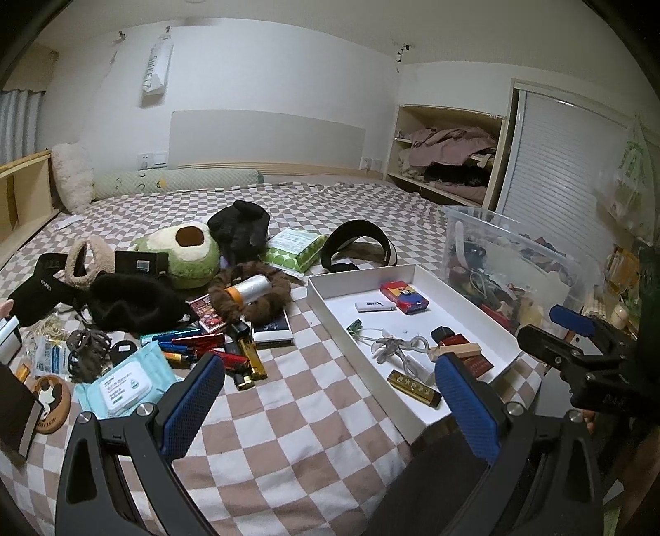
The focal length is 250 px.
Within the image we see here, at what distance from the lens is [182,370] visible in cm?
28.7

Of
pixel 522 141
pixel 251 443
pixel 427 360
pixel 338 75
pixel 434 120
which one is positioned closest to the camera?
pixel 251 443

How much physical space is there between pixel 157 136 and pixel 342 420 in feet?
4.565

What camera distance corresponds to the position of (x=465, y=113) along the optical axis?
1.004m

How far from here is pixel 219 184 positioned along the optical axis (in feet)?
3.503

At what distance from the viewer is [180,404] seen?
0.071 m

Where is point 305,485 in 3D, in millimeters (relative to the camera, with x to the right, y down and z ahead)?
(-22, 199, 190)

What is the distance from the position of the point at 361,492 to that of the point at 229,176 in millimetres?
1279

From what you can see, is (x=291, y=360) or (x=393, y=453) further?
(x=291, y=360)

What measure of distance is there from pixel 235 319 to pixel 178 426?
297 mm

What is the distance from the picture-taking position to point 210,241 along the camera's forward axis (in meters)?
0.449

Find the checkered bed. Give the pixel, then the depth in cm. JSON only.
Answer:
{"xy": [314, 421], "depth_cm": 25.7}

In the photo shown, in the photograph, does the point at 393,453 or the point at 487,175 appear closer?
the point at 393,453

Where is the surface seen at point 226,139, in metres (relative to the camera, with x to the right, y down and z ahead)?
(-0.525, -0.742, 1.087)

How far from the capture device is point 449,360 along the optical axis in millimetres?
98

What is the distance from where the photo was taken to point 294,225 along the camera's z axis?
2.554 ft

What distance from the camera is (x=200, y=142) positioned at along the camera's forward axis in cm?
102.9

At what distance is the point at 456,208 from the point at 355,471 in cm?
53.8

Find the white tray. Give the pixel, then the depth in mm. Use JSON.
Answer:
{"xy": [363, 276], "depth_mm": 499}
